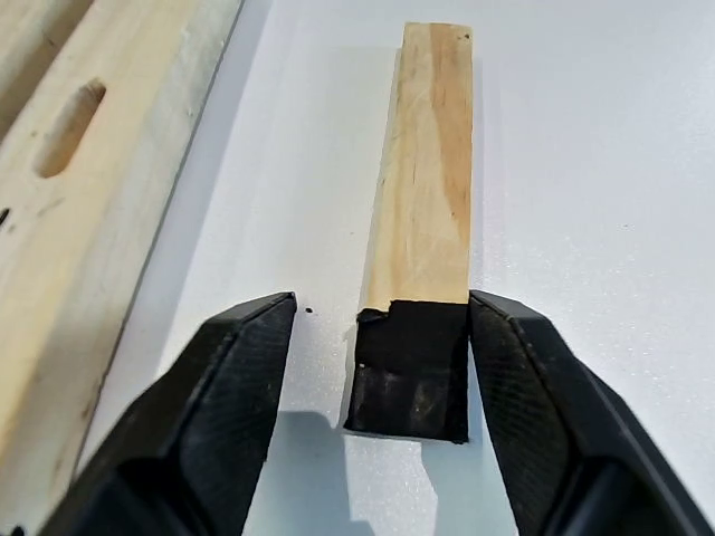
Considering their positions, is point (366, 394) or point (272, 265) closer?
point (366, 394)

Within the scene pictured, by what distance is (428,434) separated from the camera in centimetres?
8.5

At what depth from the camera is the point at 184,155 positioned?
0.13 metres

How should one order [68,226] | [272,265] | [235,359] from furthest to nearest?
[272,265]
[68,226]
[235,359]

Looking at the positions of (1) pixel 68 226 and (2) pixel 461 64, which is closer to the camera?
(1) pixel 68 226

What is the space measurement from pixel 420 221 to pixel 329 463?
74 mm

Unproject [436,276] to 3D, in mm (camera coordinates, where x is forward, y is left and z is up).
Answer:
(96, -18, 2)

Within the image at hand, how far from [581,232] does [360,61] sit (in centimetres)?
11.6

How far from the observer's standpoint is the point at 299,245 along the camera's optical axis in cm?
11.9

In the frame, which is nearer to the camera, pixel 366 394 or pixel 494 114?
pixel 366 394

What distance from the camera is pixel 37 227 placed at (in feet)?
0.29

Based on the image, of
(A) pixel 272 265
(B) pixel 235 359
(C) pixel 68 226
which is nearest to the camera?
(B) pixel 235 359

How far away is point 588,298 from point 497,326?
57 millimetres

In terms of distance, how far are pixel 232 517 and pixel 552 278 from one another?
0.11 metres

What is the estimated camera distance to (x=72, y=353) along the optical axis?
0.08m

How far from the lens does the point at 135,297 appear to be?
0.361 feet

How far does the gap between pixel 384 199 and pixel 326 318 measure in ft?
0.14

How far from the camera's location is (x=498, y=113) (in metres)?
0.14

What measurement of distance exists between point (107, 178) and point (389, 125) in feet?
0.32

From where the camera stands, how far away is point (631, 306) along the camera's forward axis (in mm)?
111

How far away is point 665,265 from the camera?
116mm

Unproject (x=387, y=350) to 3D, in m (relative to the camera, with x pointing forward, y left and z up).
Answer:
(0.091, -0.004, -0.018)

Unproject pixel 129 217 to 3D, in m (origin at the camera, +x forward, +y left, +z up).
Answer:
(0.101, 0.072, 0.020)
